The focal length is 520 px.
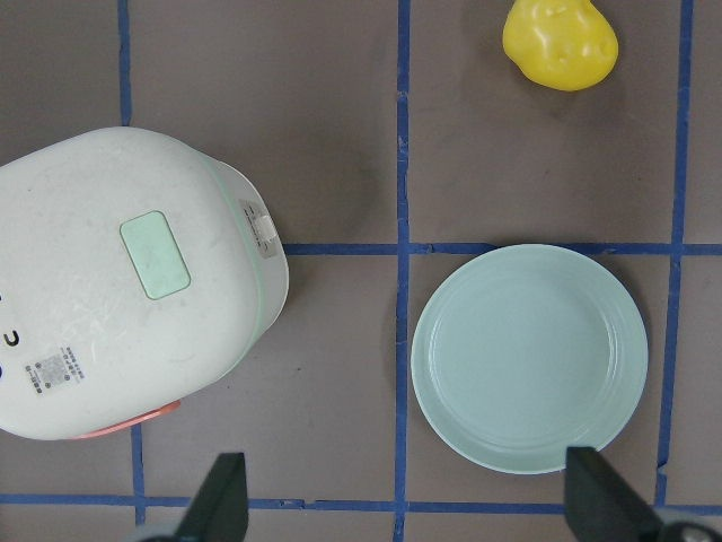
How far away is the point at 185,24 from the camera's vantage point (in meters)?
0.46

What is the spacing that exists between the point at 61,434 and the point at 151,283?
0.363 feet

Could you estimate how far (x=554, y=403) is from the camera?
471mm

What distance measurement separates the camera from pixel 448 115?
45.6 centimetres

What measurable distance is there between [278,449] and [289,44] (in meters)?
0.37

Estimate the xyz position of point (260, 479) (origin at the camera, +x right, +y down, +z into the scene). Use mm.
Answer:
(-102, 200, 493)

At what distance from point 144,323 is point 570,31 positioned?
0.37 m

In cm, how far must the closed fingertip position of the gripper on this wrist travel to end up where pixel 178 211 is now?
19.4

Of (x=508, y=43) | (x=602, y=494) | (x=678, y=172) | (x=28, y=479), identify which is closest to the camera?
(x=602, y=494)

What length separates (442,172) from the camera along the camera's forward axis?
1.512ft

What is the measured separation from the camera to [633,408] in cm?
45.8

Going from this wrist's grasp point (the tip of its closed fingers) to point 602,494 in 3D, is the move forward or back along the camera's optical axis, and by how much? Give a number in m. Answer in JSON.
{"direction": "back", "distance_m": 0.035}

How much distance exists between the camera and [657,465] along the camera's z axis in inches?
18.91

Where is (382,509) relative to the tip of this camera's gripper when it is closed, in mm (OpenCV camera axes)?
(4, 169, 333)

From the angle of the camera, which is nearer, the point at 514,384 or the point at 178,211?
the point at 178,211

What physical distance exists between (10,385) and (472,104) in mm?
394

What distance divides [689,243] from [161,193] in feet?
1.43

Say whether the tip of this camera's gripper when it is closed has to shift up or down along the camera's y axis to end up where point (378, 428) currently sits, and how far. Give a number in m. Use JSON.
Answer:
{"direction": "down", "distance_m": 0.090}

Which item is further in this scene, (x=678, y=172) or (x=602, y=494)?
(x=678, y=172)

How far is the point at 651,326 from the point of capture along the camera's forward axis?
1.535ft

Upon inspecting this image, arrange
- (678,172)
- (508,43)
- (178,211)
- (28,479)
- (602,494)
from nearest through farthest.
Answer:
(602,494) → (178,211) → (508,43) → (678,172) → (28,479)

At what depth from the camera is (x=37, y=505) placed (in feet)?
1.65

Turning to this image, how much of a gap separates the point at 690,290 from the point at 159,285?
1.442 ft

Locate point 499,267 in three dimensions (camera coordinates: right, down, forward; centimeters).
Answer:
(11.3, 0.0, 45.0)

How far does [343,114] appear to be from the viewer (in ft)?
1.51

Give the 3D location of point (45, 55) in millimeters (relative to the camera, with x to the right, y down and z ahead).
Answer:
(-287, -189, 462)

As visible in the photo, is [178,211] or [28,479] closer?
[178,211]
